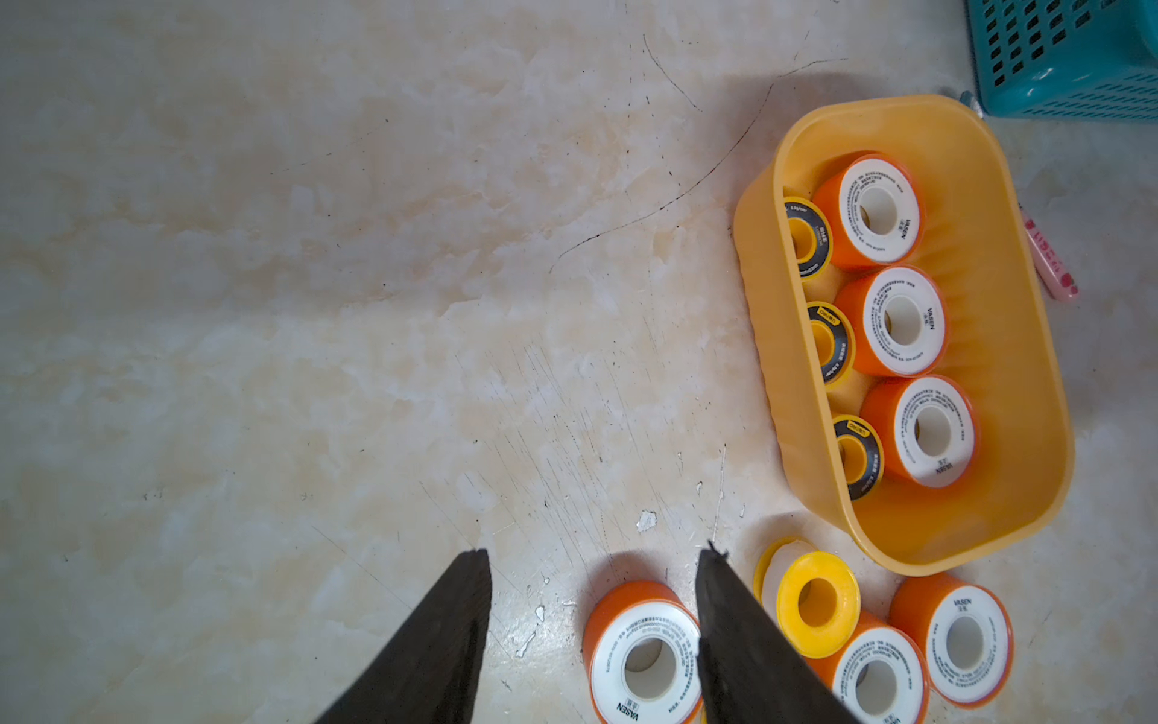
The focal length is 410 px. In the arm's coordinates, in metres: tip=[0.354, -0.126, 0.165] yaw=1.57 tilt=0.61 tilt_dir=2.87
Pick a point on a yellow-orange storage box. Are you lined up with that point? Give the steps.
Yellow-orange storage box: at (765, 326)
Going straight down, the gripper lands at: (536, 471)
Error right in the image ≈ 0.134 m
Error up in the image ≈ 0.080 m
Image right, in the arm's axes = (cos(yaw), sin(yaw)) = (cos(1.57), sin(1.57)) = (0.001, 1.000)
Image up, in the arm's axes = (-sin(yaw), cos(yaw)) = (-1.000, 0.001)
Move = error right × image right + error up × image up = 0.134 × (0.001, 1.000) + 0.080 × (-1.000, 0.001) = (-0.080, 0.134) m
New position = tip + move = (0.354, -0.126) + (-0.080, 0.134) = (0.274, 0.008) m
Distance to move = √((-0.080)² + 0.134²) = 0.156 m
Lined up (within 0.02 m)? 0.156 ≥ 0.02, so no
